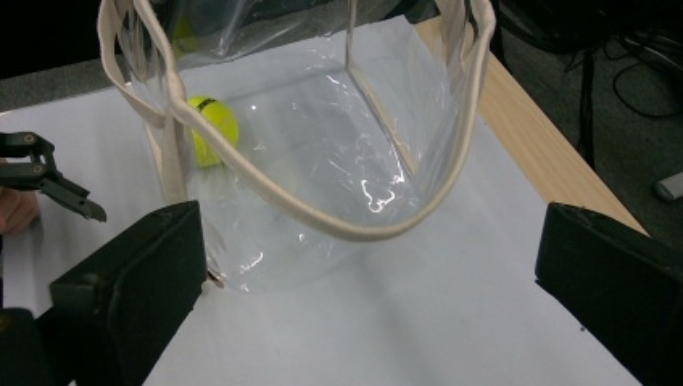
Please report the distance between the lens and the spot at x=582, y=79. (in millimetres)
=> Approx. 1359 mm
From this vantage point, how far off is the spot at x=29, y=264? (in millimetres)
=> Approx. 306 mm
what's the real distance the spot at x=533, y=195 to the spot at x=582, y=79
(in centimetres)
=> Approx. 131.8 cm
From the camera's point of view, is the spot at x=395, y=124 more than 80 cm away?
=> No
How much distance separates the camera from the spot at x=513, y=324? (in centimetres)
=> Approx. 30.5 cm
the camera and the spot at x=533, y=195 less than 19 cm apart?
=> No
